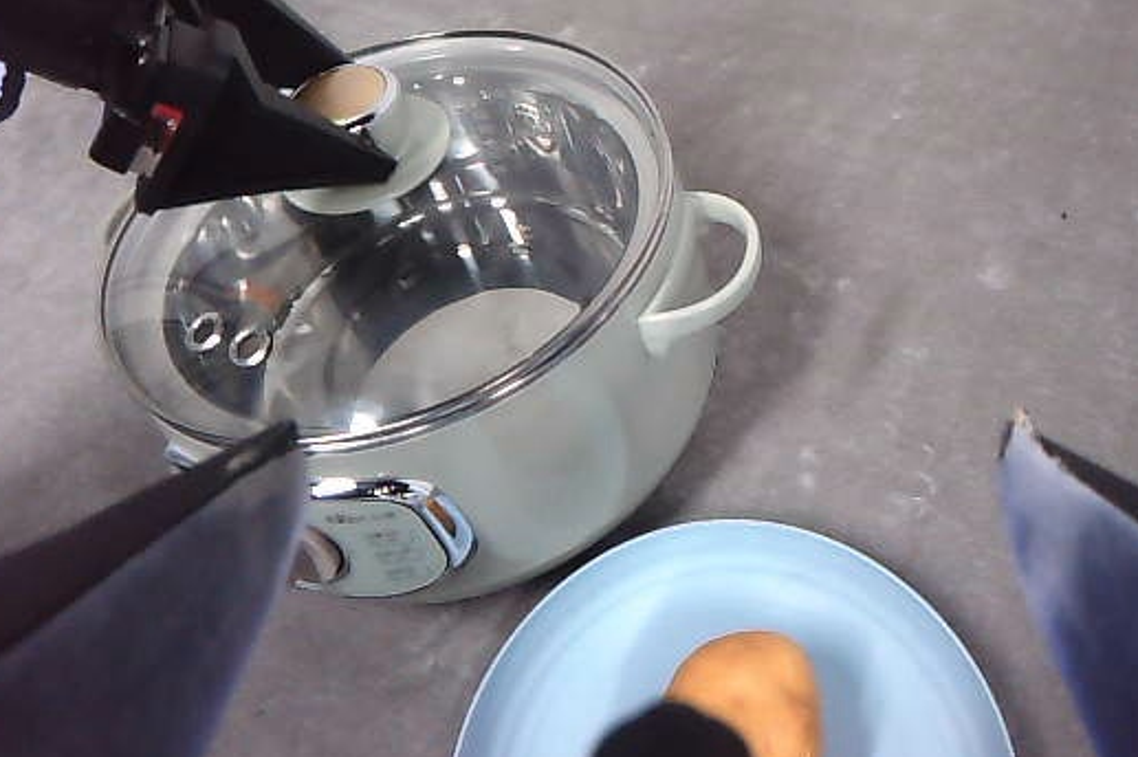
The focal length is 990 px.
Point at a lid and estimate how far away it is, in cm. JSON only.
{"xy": [377, 320], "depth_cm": 52.7}
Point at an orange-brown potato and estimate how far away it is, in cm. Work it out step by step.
Location: (749, 678)
Edges: (698, 709), (819, 709)
Size in pixels = 819 - 698 = 121 px
Real size ≈ 4.1 cm
Distance = focal length × real size / size in pixels = 990 × 4.1 / 121 = 33.5 cm
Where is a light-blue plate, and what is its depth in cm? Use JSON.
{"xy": [591, 656], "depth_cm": 40.2}
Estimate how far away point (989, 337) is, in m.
0.483
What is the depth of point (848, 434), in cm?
46.1
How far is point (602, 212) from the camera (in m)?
0.479
